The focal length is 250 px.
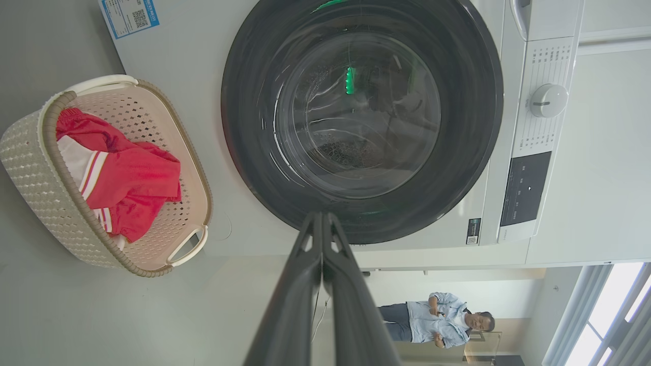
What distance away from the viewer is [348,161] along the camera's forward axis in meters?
0.53

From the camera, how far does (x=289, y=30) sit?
16.04 inches

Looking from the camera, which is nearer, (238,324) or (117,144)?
(117,144)

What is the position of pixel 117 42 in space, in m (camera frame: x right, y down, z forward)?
(-0.381, -0.278, 0.434)

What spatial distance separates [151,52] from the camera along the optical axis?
1.460 ft

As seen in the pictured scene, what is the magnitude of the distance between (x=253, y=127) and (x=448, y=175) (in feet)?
1.22

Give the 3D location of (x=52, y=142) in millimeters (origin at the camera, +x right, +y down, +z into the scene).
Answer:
(-286, -55, 245)

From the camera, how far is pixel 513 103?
1.369ft

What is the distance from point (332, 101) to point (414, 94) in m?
0.15

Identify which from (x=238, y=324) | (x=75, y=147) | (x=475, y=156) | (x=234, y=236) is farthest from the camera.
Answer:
(x=238, y=324)

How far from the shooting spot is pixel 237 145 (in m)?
0.47

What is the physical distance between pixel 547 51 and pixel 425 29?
0.646 ft

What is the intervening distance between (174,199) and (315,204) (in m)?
0.27

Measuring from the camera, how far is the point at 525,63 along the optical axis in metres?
0.39

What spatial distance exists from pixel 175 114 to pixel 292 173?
0.760 ft

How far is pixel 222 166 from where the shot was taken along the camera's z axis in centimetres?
53.0

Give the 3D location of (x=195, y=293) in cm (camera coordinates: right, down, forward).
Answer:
(-34.2, 25.7, 64.4)

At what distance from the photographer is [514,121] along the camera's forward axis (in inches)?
16.90

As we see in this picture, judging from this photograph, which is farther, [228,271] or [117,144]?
[228,271]

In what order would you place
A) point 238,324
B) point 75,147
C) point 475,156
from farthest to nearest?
point 238,324 → point 475,156 → point 75,147

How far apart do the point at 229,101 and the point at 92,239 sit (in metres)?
0.29

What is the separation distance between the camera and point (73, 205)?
28.2cm

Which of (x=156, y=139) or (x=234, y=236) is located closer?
(x=156, y=139)
